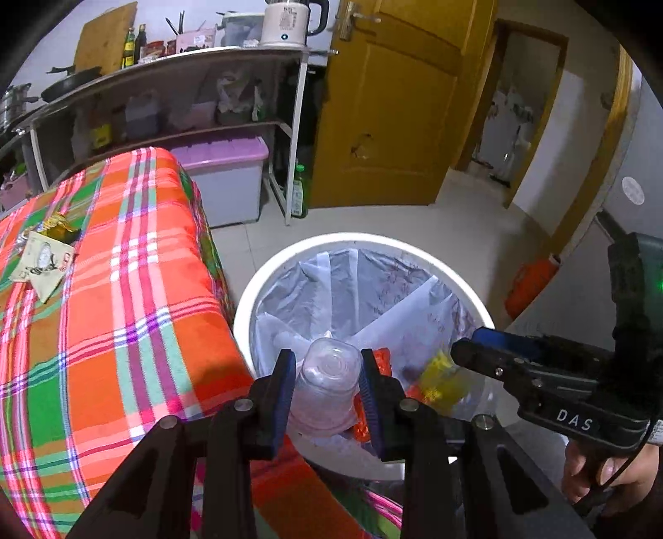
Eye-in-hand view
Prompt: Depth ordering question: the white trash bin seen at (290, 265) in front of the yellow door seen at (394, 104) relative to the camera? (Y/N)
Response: Y

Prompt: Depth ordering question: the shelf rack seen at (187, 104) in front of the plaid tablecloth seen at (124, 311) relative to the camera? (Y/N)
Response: N

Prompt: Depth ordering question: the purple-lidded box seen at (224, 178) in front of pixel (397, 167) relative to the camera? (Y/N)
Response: Y

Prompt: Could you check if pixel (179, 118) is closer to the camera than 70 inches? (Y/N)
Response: Y

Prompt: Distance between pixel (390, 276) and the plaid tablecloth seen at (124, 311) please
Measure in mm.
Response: 276 millimetres

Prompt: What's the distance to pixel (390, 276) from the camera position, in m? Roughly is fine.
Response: 0.31 metres

